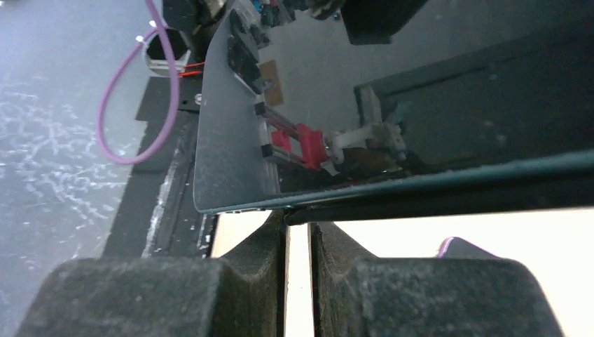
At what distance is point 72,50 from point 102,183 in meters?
0.223

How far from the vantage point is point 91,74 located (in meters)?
0.409

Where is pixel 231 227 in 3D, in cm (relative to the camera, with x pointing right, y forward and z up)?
(-7.7, 32.7, -5.8)

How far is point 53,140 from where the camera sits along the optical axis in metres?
0.376

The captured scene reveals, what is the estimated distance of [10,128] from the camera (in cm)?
38.7

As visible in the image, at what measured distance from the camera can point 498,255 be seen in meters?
0.299

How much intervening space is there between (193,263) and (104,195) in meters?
0.376

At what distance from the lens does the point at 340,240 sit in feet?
0.307

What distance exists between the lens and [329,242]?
0.091 metres

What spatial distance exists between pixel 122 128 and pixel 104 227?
0.123m

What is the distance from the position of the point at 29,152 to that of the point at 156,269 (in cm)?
46.8

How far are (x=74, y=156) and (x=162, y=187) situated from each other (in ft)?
0.415

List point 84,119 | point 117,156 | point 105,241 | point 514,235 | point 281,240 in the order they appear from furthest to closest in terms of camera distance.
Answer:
point 84,119, point 117,156, point 105,241, point 514,235, point 281,240

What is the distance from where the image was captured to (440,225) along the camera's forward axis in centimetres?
31.3

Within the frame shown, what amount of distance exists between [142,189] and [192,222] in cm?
7.3

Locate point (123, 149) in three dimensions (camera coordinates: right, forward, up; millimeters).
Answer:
(-216, 364, 28)

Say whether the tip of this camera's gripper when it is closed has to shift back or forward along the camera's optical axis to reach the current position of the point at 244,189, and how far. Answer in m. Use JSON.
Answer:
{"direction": "back", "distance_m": 0.056}

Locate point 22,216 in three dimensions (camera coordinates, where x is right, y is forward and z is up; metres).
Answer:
(-0.318, 0.342, -0.049)

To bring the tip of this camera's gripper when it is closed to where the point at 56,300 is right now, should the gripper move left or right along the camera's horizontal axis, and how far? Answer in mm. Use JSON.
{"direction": "left", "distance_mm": 25}

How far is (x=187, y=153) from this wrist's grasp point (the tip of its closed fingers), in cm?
25.0

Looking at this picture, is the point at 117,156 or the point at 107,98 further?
the point at 107,98

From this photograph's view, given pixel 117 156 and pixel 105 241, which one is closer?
pixel 105 241

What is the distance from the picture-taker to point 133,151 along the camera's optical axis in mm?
362

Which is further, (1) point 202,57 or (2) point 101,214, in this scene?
(1) point 202,57

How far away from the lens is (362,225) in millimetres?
319

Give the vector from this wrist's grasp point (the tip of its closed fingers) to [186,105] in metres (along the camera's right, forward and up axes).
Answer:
(-0.141, 0.223, 0.098)

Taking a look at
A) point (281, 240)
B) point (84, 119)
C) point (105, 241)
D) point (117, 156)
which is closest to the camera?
point (281, 240)
